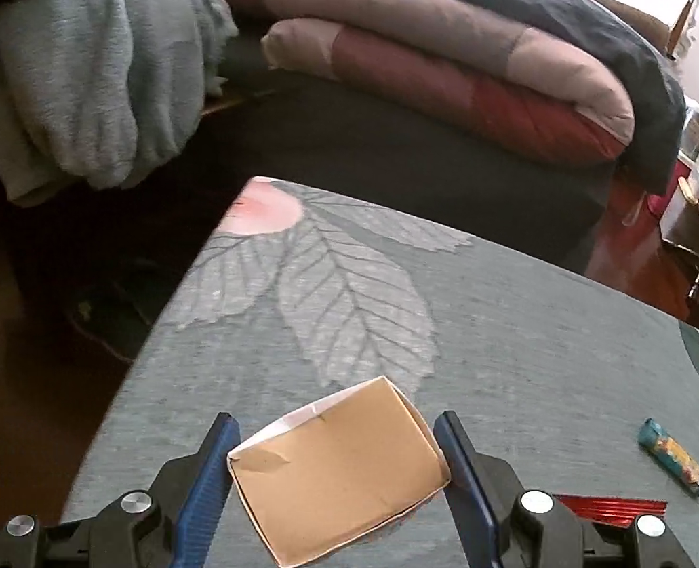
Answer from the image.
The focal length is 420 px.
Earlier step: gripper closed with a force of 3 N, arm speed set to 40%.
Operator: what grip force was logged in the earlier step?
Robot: 3 N
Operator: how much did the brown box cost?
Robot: Can't tell the price of the box from a photo.
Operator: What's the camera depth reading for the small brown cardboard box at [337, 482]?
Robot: Approximately 9.8 cm.
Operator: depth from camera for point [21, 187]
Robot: Approximately 35.7 cm.
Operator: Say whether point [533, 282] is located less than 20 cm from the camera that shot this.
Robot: No.
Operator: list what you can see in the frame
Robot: A brown box between two gripper fingers, a grey surface with a leaf print, a shiny red item, a teal wrapped item, folded bedding and some grey fabric.
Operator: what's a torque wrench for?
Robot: It tightens a bolt or nut to a set torque.
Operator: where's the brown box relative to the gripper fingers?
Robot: The brown box is between the two gripper fingers.
